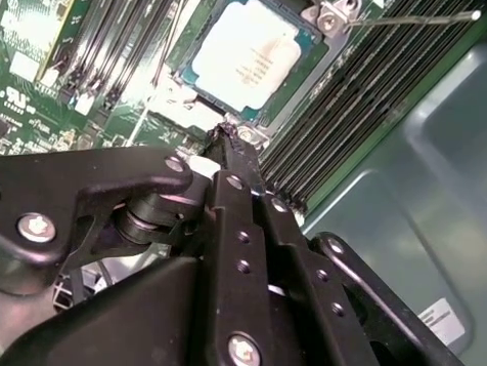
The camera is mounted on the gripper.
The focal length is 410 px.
<question>Give the pixel coordinates of the cpu.</question>
<answer><254, 53></answer>
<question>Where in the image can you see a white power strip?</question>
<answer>White power strip not visible</answer>
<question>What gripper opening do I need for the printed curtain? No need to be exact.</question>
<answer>Not in this picture</answer>
